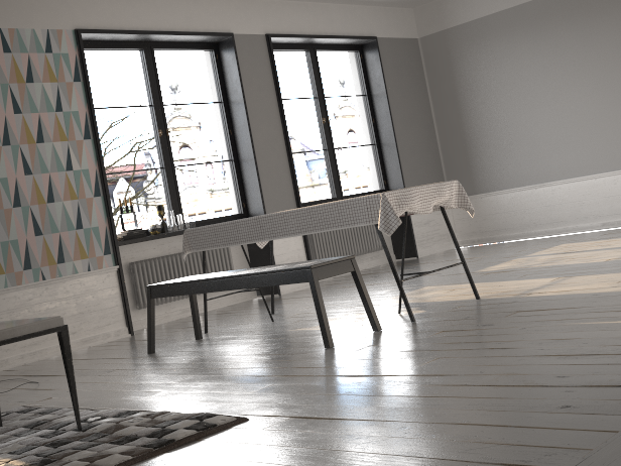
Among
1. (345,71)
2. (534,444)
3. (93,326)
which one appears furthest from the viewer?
(345,71)

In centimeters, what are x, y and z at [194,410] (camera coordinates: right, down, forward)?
(-50, 76, 386)

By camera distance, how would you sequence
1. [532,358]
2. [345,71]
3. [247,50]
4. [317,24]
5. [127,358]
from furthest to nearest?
[345,71] → [317,24] → [247,50] → [127,358] → [532,358]

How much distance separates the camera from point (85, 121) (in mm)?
7356

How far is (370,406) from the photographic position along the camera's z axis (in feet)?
10.9

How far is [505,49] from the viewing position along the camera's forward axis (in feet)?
33.7

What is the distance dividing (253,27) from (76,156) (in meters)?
2.61

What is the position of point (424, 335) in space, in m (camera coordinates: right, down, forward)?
(0.60, 0.54, 4.78)

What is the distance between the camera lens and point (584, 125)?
9802mm

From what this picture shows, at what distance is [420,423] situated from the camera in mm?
2989

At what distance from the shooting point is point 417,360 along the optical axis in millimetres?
4104

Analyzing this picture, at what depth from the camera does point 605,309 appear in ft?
15.1

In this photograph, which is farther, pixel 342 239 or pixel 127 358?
pixel 342 239

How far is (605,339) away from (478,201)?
7.06m

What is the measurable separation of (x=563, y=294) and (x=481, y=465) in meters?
3.16

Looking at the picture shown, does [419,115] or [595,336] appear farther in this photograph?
[419,115]

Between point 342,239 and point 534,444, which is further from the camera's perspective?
point 342,239

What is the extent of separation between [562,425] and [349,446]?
2.11 feet

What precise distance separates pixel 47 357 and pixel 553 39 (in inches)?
252

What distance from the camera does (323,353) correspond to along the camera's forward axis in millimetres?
4769

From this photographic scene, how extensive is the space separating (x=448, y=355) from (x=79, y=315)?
390 cm

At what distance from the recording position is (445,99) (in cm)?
1091

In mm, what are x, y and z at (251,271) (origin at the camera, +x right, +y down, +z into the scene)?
(-357, 233, 5385)
